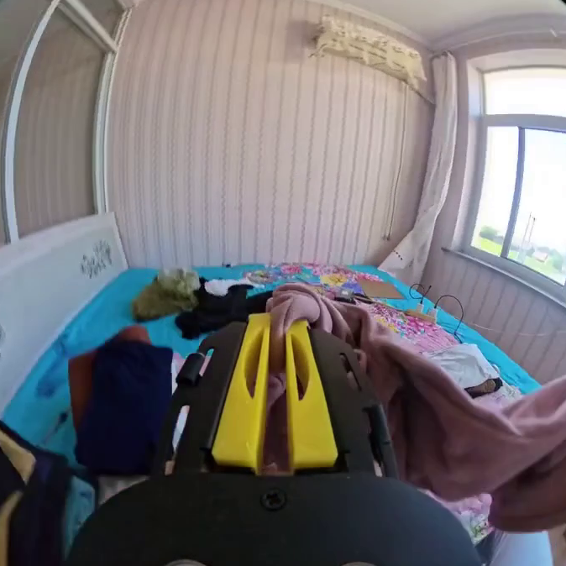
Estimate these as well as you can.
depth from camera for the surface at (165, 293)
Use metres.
1.35 m, roughly.
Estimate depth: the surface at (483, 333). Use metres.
Around 1.61 m.
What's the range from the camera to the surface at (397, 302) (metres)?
It's roughly 1.58 m from the lens.
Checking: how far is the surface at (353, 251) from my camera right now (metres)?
Depth: 2.36 m.
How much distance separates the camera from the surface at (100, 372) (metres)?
Depth: 0.51 m.
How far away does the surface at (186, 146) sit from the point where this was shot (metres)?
1.70 m or so.
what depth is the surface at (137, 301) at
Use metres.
Depth: 1.23 m.
